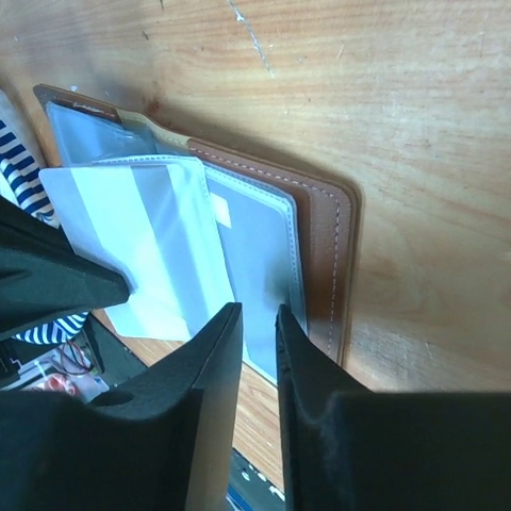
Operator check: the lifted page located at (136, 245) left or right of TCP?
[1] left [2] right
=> [1] left
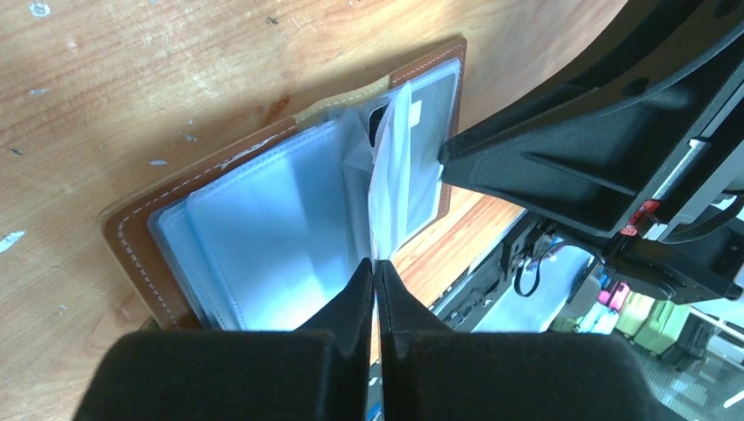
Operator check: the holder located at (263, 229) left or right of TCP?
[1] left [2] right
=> [1] left
